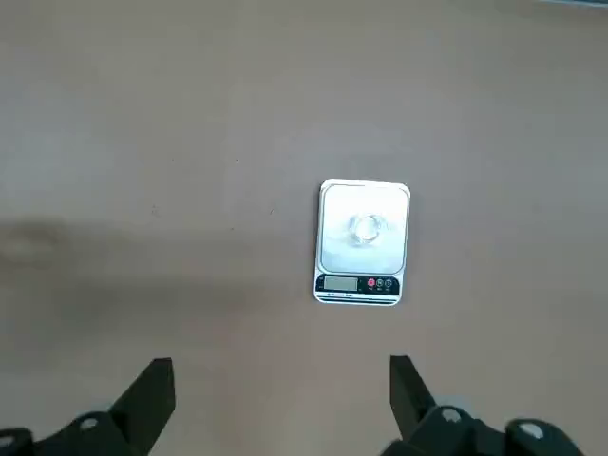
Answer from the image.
How much space is there between your fingertips and the scale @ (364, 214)?
A) 9.5 cm
B) 96.8 cm
C) 44.6 cm
D) 20.6 cm

C)

